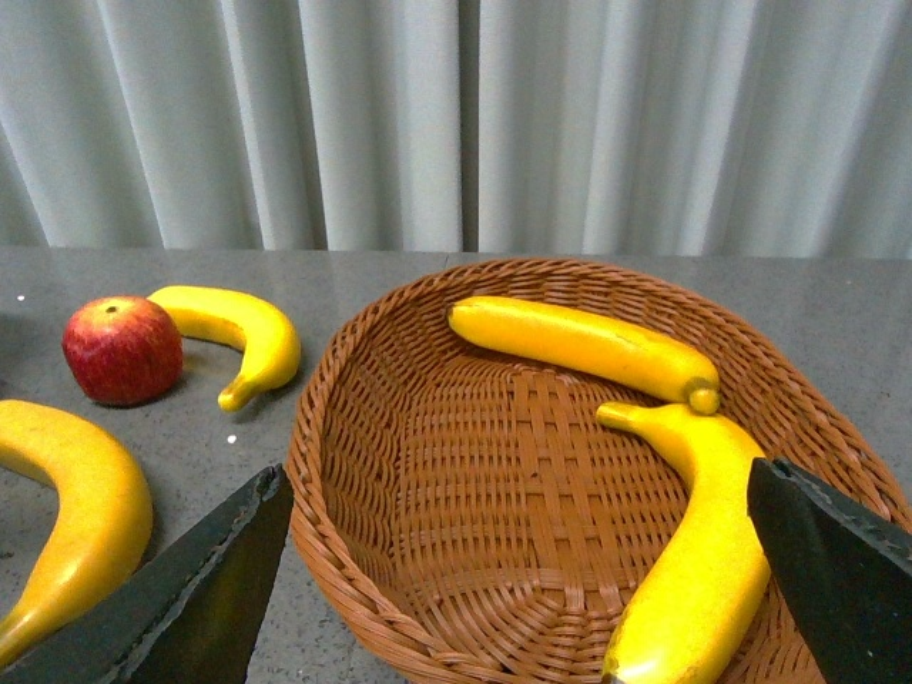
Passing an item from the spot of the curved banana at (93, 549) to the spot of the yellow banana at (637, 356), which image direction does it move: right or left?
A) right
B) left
A
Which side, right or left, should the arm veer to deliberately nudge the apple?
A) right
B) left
B
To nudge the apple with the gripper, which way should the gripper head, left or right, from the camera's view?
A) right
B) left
B
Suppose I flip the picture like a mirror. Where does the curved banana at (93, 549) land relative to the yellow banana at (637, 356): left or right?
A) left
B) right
B
